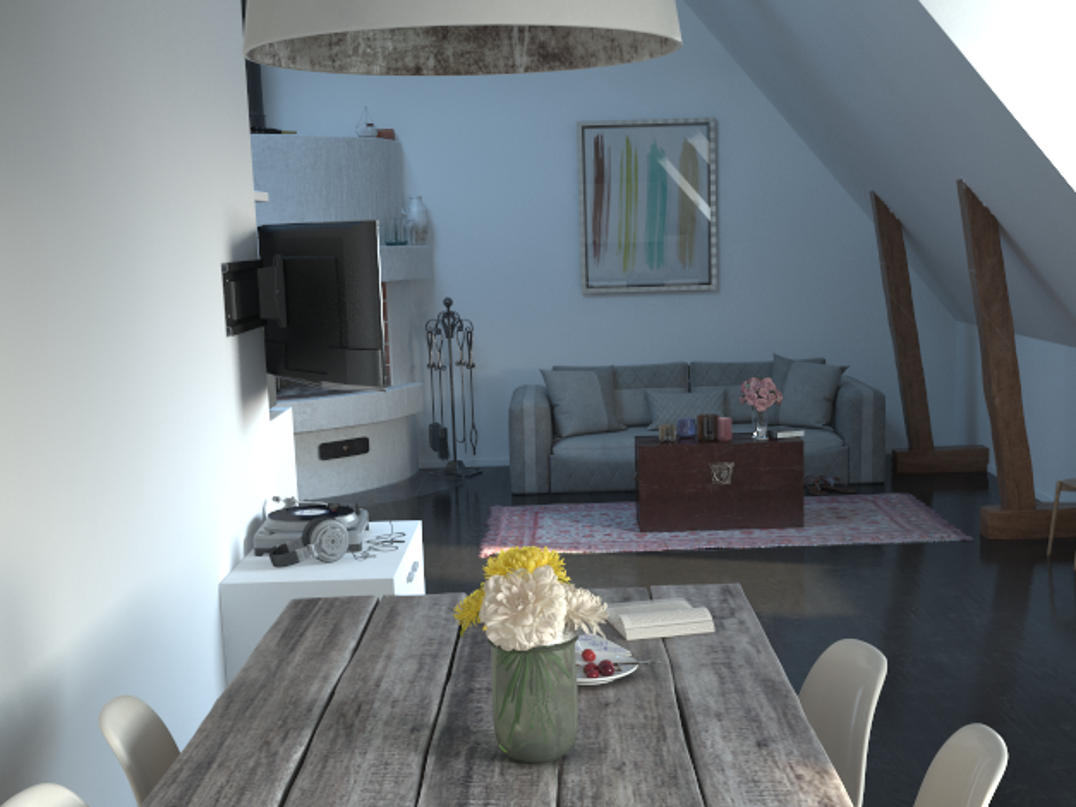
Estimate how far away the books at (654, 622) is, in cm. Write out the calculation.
Edges: (610, 623), (710, 613)
Real size ≈ 23.0 cm
Size in the image = √((710 − 610)² + (623 − 613)²) = 100 px
Focal length ≈ 1520 px
Depth = focal length × real size / size in the image = 1520 × 23.0 / 100 = 349.6 cm
